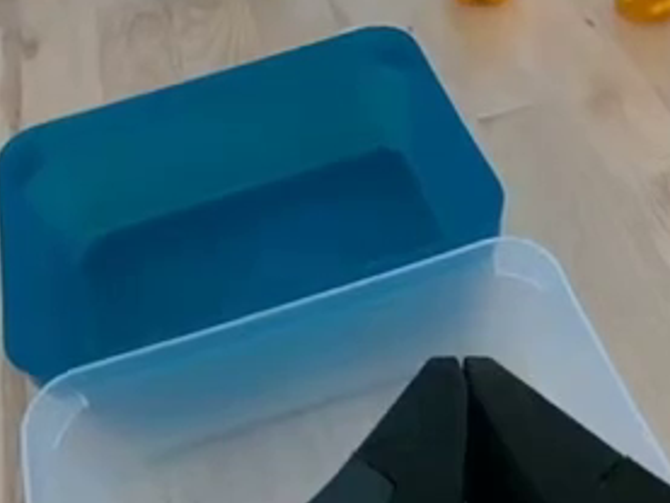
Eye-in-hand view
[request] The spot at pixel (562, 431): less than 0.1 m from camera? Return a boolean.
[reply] True
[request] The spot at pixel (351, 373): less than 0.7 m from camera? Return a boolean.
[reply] True
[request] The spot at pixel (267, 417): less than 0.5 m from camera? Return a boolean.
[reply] True
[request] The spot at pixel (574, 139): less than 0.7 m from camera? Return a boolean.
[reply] True
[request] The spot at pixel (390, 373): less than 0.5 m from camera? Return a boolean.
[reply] True
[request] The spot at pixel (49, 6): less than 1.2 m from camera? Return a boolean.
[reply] True
